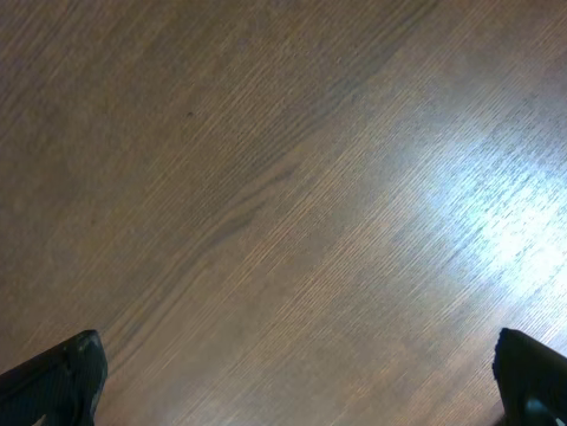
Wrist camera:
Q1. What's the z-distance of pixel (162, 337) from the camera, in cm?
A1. 31.3cm

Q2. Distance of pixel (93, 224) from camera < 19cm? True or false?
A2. False

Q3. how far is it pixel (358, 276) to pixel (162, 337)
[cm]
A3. 16.8cm

